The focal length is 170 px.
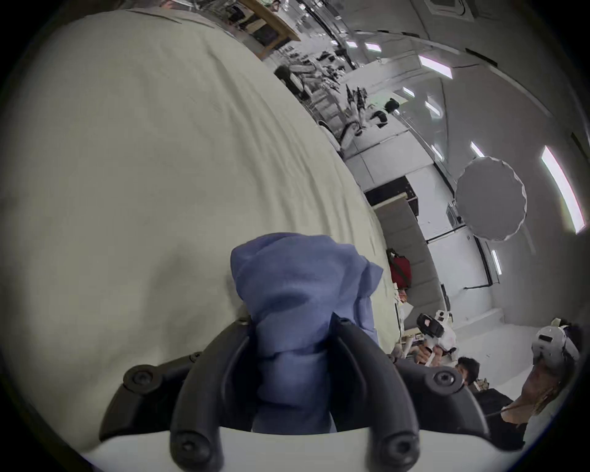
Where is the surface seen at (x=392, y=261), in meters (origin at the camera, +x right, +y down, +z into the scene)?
(0.725, 0.185, 1.167)

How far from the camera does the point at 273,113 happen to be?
0.33 m

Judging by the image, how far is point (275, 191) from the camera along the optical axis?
0.22 m

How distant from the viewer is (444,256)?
5021 millimetres

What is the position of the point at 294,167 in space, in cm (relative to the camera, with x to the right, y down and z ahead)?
(-0.2, -12.5, 29.9)

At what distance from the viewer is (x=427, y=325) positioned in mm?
363

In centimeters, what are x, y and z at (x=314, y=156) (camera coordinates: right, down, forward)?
(5.3, -22.1, 45.1)

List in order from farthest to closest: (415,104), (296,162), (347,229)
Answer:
(415,104) > (347,229) > (296,162)

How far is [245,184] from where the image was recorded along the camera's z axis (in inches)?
6.87

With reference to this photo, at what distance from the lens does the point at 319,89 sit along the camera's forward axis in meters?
3.47

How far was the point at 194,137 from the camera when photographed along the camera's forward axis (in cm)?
13.2

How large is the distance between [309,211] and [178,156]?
207mm

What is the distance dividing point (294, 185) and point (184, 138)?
17.8cm

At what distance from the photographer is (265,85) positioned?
0.38m

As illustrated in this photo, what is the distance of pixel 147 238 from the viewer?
0.262 feet

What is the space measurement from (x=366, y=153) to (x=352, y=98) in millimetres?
1358

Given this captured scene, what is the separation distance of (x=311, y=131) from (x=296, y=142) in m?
0.29

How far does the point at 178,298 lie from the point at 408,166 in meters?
3.44

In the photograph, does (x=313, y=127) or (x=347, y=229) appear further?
(x=313, y=127)

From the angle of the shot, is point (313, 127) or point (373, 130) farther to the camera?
point (373, 130)

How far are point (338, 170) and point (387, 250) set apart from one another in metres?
0.85

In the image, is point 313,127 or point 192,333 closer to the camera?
point 192,333

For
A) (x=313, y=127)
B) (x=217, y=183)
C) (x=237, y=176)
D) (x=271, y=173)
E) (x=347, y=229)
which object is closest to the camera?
(x=217, y=183)
